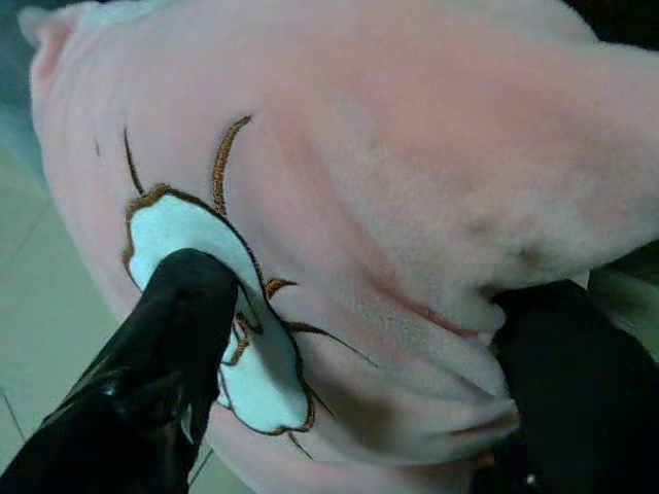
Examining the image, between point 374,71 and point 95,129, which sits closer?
point 374,71

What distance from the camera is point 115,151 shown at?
107mm

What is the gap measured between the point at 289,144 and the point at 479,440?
0.078m

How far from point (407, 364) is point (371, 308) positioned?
1.6cm

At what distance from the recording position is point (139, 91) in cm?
9.8

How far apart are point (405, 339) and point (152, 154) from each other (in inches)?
2.71

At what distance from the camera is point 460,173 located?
6.0cm

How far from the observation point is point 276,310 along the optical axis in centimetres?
9.7

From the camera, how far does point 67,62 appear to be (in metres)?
0.169

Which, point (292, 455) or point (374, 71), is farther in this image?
point (292, 455)

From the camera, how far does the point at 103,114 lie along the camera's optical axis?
0.367ft

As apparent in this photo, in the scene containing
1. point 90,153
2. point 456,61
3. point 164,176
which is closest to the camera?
point 456,61

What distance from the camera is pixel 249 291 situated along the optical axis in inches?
3.88

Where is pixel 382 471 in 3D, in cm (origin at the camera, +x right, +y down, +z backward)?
(1.4, 6.3, -11.6)

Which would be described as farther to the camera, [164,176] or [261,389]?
[261,389]

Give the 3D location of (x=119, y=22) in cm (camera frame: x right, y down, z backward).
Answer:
(-6.9, -7.2, -13.5)

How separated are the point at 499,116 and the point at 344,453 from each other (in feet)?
0.319

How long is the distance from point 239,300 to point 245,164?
3.9 cm

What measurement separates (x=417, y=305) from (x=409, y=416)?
0.115 ft

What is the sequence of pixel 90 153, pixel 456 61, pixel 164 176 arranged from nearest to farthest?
pixel 456 61, pixel 164 176, pixel 90 153

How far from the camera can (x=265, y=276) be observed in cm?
9.2

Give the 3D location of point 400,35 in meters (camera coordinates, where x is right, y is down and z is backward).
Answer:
(0.011, -0.032, -0.063)

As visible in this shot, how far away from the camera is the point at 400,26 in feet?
0.207
